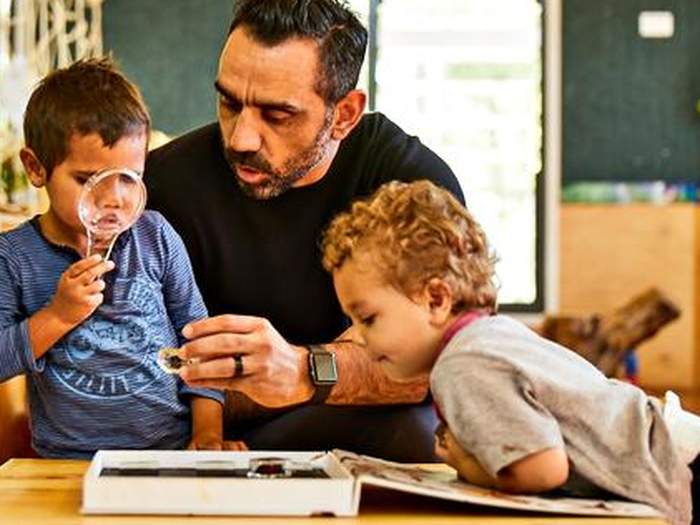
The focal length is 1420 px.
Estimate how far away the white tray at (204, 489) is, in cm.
141.1
